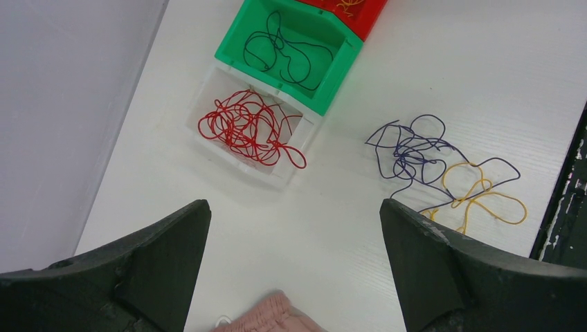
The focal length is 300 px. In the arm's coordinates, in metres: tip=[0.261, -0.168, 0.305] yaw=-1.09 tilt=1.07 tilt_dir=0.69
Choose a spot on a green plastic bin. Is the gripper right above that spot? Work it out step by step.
Green plastic bin: at (311, 25)
Where the gripper would land: (370, 209)
Offset right in the picture ~ -0.067 m
Offset up in the picture ~ 0.265 m
Picture right, in the arm's axes = (cos(yaw), sin(yaw)) = (cos(-1.09), sin(-1.09)) = (0.462, -0.887)
Picture up, in the arm's axes = (-sin(yaw), cos(yaw)) = (0.887, 0.462)
Move = offset right * picture right + offset up * picture up = -0.067 * (0.462, -0.887) + 0.265 * (0.887, 0.462) = (0.204, 0.182) m
New position = tip + move = (0.261, -0.168) + (0.204, 0.182) = (0.465, 0.014) m
Distance to move = sqrt(0.204**2 + 0.182**2) = 0.273 m
Lined up (within 0.02 m)? 0.273 >= 0.02, so no
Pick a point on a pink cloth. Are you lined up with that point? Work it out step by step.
Pink cloth: at (270, 317)
Where the gripper would land: (370, 209)
Offset right in the picture ~ -0.141 m
Offset up in the picture ~ -0.152 m
Picture right, in the arm's axes = (cos(yaw), sin(yaw)) = (cos(-1.09), sin(-1.09)) = (0.462, -0.887)
Picture up, in the arm's axes = (-sin(yaw), cos(yaw)) = (0.887, 0.462)
Move = offset right * picture right + offset up * picture up = -0.141 * (0.462, -0.887) + (-0.152) * (0.887, 0.462) = (-0.200, 0.055) m
New position = tip + move = (0.261, -0.168) + (-0.200, 0.055) = (0.061, -0.113) m
Distance to move = sqrt((-0.200)**2 + 0.055**2) = 0.207 m
Lined up (within 0.02 m)? 0.207 >= 0.02, so no
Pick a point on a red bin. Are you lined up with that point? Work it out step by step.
Red bin: at (355, 15)
Where the gripper would land: (370, 209)
Offset right in the picture ~ -0.004 m
Offset up in the picture ~ 0.274 m
Picture right, in the arm's axes = (cos(yaw), sin(yaw)) = (cos(-1.09), sin(-1.09)) = (0.462, -0.887)
Picture up, in the arm's axes = (-sin(yaw), cos(yaw)) = (0.887, 0.462)
Move = offset right * picture right + offset up * picture up = -0.004 * (0.462, -0.887) + 0.274 * (0.887, 0.462) = (0.241, 0.130) m
New position = tip + move = (0.261, -0.168) + (0.241, 0.130) = (0.502, -0.038) m
Distance to move = sqrt(0.241**2 + 0.130**2) = 0.274 m
Lined up (within 0.02 m)? 0.274 >= 0.02, so no
